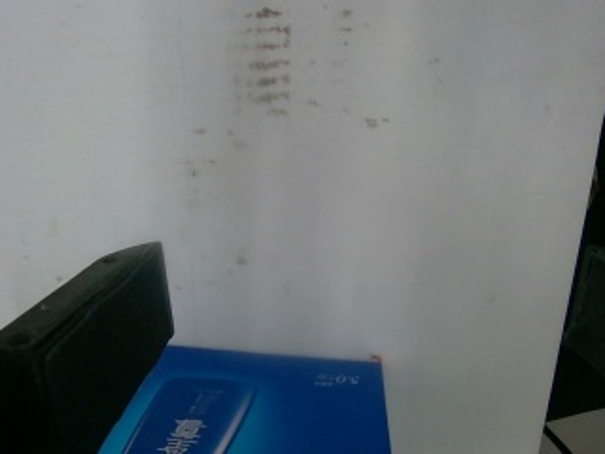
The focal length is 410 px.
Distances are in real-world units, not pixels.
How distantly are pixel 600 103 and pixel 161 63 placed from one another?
0.313m

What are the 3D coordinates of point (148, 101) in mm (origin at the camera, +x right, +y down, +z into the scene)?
(-113, -93, 309)

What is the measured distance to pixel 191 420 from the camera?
0.862ft

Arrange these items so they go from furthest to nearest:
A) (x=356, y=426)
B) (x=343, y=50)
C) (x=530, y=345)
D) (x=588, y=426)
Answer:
(x=588, y=426) > (x=530, y=345) > (x=343, y=50) > (x=356, y=426)

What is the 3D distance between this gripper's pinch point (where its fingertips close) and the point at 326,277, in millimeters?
214

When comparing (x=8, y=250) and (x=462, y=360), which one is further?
(x=8, y=250)

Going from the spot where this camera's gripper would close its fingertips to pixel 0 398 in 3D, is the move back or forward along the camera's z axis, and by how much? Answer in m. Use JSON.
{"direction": "back", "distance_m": 0.053}

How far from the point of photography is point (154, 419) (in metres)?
0.265

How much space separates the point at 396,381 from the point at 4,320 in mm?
339

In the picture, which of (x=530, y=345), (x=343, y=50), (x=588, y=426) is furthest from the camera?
(x=588, y=426)

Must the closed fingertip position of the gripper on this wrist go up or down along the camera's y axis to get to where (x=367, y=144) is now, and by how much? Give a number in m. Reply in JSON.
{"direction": "up", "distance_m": 0.068}

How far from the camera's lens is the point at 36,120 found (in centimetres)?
32.3

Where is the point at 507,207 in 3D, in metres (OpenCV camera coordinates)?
(0.153, -0.015, 0.296)

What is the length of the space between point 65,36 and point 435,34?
0.868 ft

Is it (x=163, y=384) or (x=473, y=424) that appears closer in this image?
(x=163, y=384)

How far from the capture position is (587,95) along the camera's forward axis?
10.76 inches

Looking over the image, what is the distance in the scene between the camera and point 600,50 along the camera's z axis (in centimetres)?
26.6

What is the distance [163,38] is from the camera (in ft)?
0.976

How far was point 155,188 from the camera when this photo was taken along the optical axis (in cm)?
32.3

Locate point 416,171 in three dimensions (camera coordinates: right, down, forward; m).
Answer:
(0.085, -0.041, 0.298)

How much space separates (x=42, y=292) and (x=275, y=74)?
264 millimetres

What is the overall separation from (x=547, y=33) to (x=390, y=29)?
0.350ft

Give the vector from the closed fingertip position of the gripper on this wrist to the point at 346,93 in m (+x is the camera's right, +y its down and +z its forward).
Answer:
(0.015, -0.103, 0.178)

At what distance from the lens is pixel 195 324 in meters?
0.346

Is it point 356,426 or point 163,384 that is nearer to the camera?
point 356,426

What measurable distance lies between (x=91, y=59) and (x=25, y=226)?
0.145 meters

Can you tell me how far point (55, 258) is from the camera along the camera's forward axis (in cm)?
34.8
